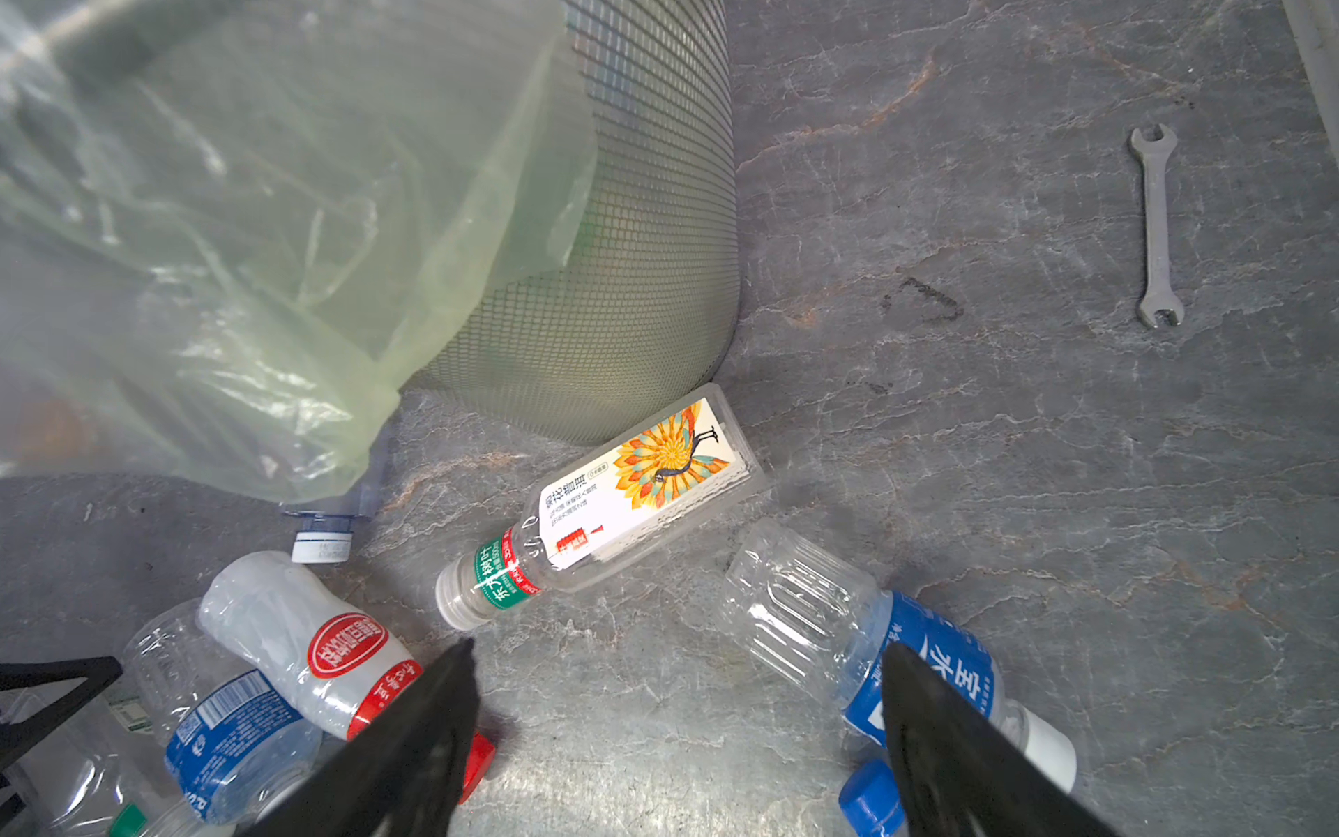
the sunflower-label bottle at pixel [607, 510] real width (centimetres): 6.4
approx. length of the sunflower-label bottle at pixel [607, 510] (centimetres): 20.2
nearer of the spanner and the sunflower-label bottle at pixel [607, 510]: sunflower-label bottle
